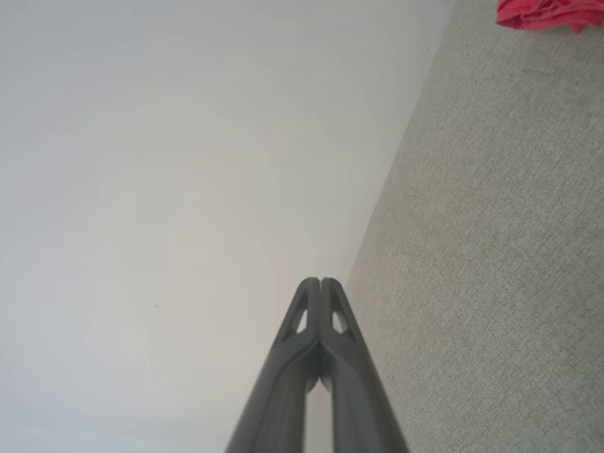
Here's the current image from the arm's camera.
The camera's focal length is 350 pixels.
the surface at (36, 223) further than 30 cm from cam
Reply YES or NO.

YES

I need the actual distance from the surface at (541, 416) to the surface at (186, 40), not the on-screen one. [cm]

53.7 cm

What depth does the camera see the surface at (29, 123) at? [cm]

49.5 cm

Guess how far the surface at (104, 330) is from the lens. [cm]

68.7 cm

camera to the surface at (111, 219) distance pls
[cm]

57.9 cm

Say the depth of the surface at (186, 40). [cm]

47.2 cm

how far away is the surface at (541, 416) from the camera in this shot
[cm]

14.7 cm

